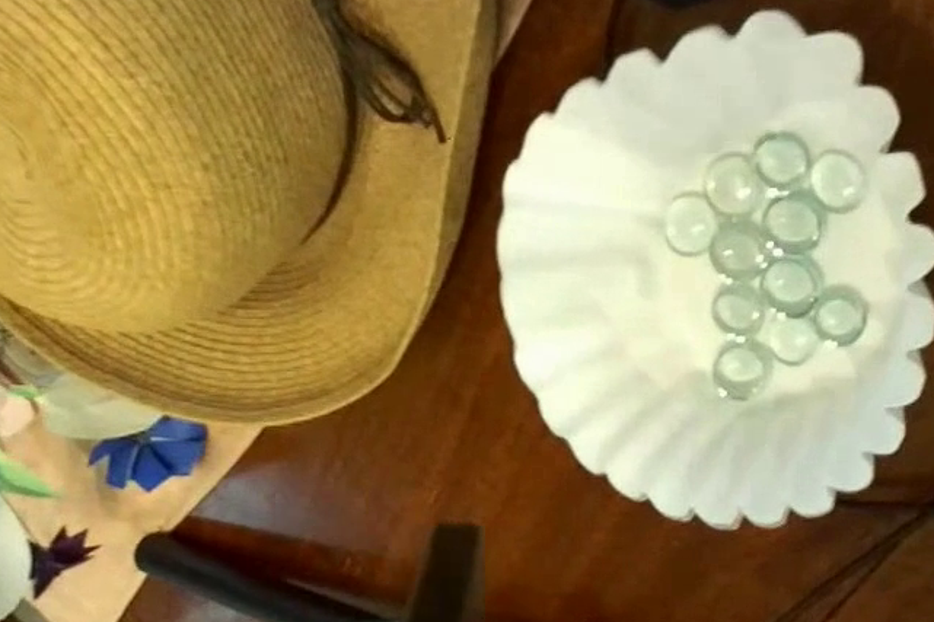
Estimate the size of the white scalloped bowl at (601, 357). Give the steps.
Actual span ≈ 14.2 cm
Opposite edges: (667, 56), (780, 525)
Span in the image = √((780 - 667)² + (525 - 56)²) = 482 px
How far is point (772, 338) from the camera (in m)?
0.359
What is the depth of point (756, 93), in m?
0.309
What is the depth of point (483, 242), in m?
0.422
